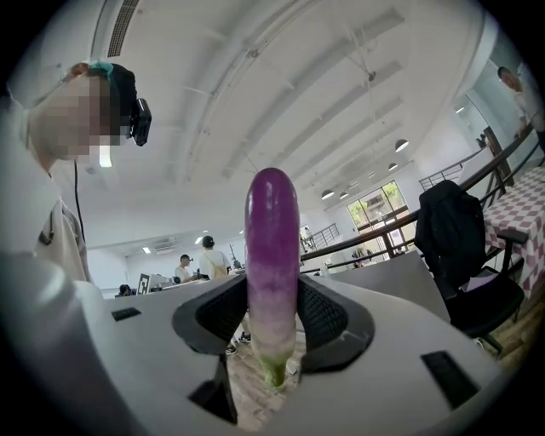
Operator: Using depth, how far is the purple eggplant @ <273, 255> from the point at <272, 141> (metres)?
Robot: Straight-line distance, the purple eggplant @ <273, 255> to the point at <272, 141>: 3.74 metres.
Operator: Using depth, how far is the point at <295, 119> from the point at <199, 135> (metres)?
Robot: Straight-line distance, the point at <295, 119> to the point at <199, 135>: 2.25 metres.
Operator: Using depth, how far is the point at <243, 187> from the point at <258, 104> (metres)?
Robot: Straight-line distance, the point at <243, 187> to the point at <258, 104>: 2.68 metres.
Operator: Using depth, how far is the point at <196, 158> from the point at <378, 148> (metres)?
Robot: Straight-line distance, the point at <196, 158> to the point at <378, 148>: 7.11 metres.
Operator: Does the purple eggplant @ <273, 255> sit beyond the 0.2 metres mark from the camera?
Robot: nope
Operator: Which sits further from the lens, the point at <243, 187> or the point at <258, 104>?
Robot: Between the point at <243, 187> and the point at <258, 104>, the one that lies farther from the camera is the point at <243, 187>.
